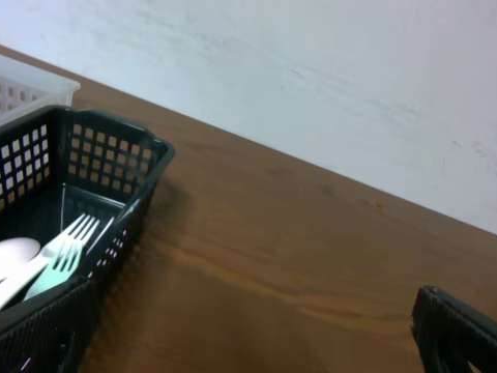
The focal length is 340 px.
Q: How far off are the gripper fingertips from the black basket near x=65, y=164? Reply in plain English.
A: Around 30.9 cm, I'd say.
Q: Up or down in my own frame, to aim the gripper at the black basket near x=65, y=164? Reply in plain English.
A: It's down.
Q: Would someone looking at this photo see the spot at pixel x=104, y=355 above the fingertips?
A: No.
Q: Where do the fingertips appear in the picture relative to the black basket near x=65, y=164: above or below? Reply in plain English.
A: In the picture, the fingertips are below the black basket near x=65, y=164.
